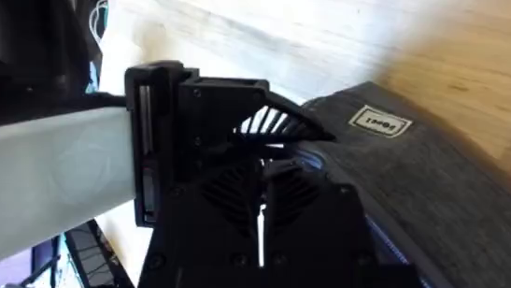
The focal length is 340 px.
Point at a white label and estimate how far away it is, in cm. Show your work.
Location: (375, 121)
Edge pixels: (355, 114), (405, 130)
Size in the image = √((405 − 355)² + (130 − 114)²) = 52 px
True size ≈ 3.5 cm
Distance from the camera = focal length × true size / size in the image = 340 × 3.5 / 52 = 22.9 cm
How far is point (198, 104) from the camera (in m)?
0.203
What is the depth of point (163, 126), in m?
0.202
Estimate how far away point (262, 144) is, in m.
0.225
